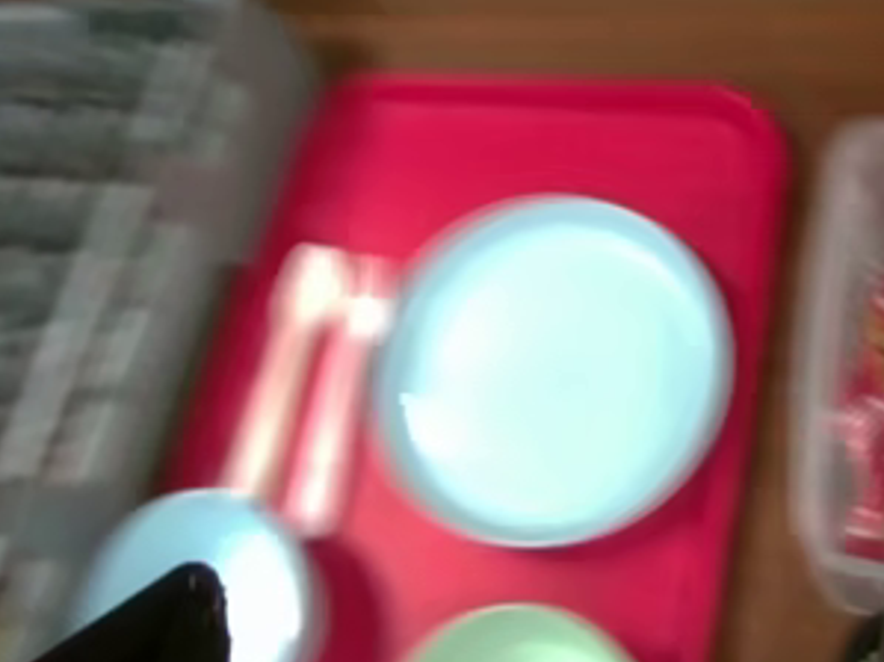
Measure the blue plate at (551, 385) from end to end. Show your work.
Real size ≈ 18.3 cm
Opposite edges: (488, 538), (623, 210)
Size in pixels = √((623 - 488)² + (538 - 210)²) = 355 px
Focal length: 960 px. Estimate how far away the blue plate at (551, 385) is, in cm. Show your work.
Distance = focal length × real size / size in pixels = 960 × 18.3 / 355 = 49.5 cm
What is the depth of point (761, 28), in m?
0.565
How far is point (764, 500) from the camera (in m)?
0.452
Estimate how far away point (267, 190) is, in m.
0.599
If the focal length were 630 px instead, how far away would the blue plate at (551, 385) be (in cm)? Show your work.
Distance = focal length × real size / size in pixels = 630 × 18.3 / 355 = 32.5 cm
